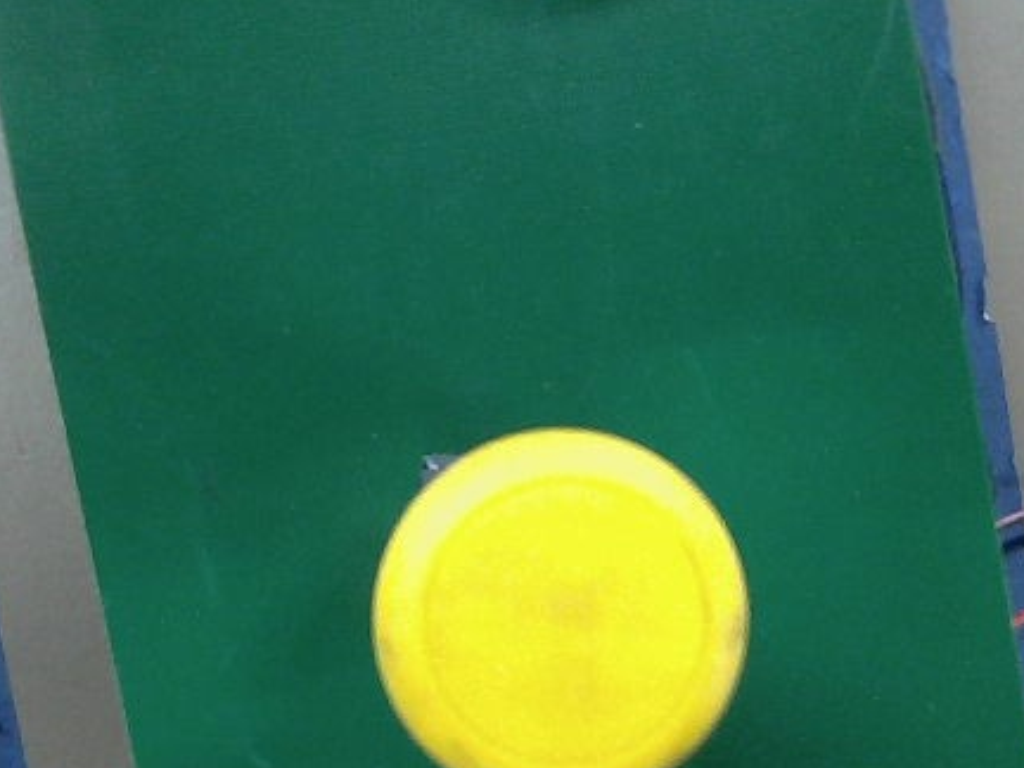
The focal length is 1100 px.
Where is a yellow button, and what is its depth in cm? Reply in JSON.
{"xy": [560, 598], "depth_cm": 14.5}
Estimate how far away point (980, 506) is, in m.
0.184
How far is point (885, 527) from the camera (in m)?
0.184
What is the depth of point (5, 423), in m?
0.246
